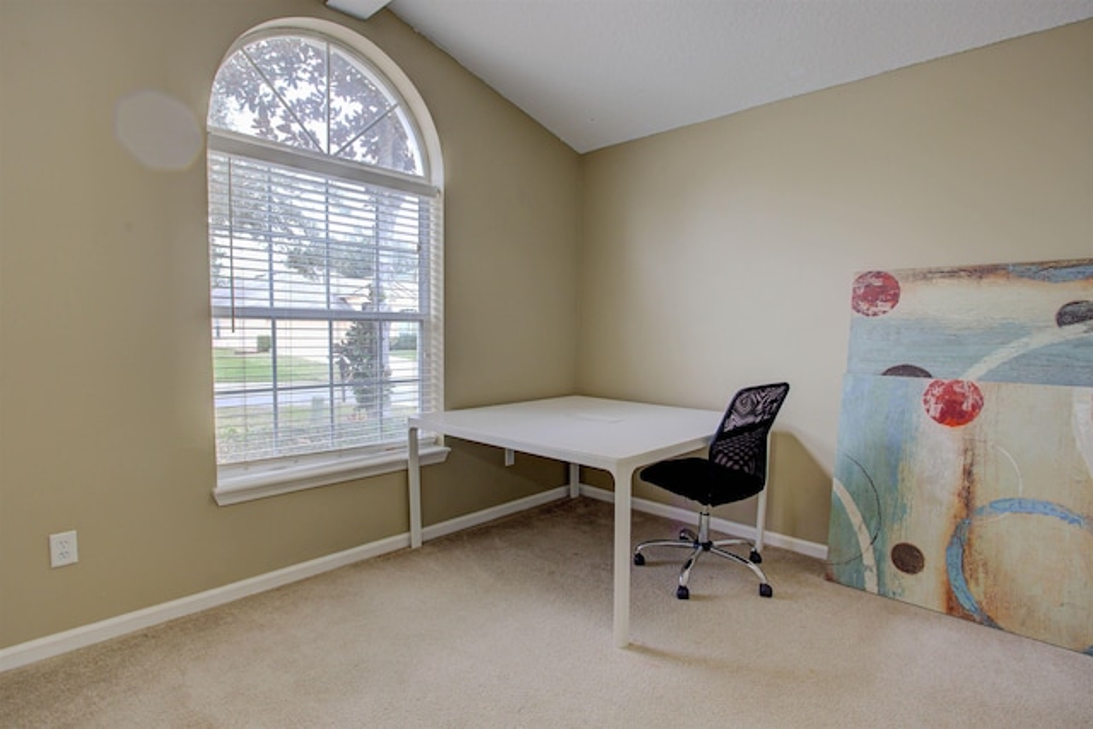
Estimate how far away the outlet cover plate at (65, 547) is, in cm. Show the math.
Edges: (63, 531), (63, 566)
True span ~ 12.1 cm
Span in pixels = 566 - 531 = 35 px
Focal length ~ 570 px
Depth = focal length * true span / span in pixels = 570 * 12.1 / 35 = 197.1 cm
